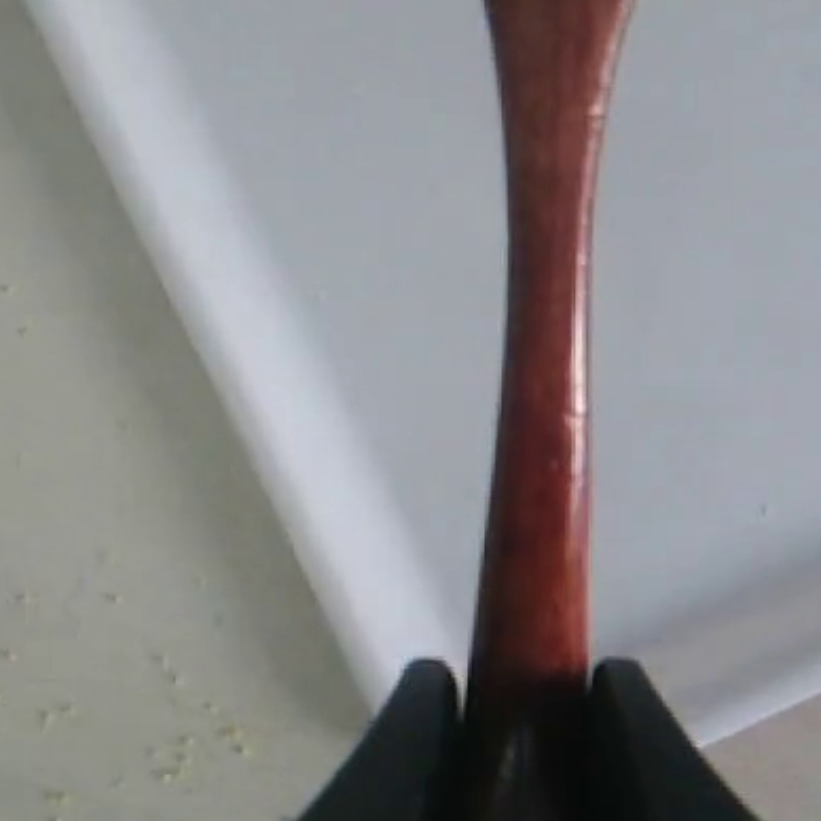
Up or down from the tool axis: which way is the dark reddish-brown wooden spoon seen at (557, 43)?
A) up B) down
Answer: A
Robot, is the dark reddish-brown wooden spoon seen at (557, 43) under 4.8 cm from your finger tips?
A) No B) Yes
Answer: A
